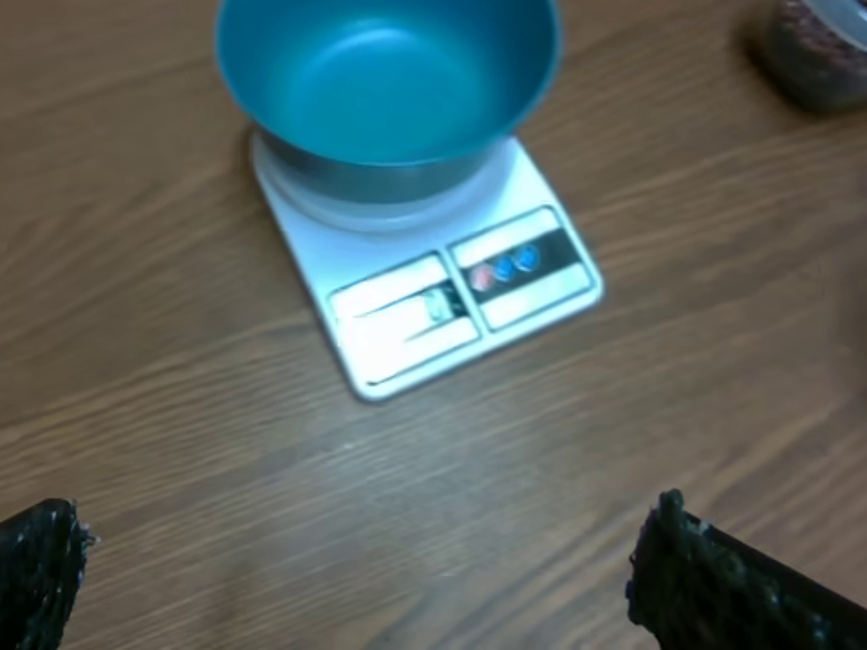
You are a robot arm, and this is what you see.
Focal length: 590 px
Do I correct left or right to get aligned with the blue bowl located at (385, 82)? Right!
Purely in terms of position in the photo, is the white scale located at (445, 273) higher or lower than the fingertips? In the photo, the white scale located at (445, 273) appears higher than the fingertips.
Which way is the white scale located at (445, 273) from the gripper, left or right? Right!
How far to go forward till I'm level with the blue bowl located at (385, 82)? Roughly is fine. 12 in ahead.
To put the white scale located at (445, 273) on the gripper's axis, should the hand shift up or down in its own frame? Move the gripper down.
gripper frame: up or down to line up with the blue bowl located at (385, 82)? It's up.
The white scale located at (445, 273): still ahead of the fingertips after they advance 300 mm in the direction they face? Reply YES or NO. NO
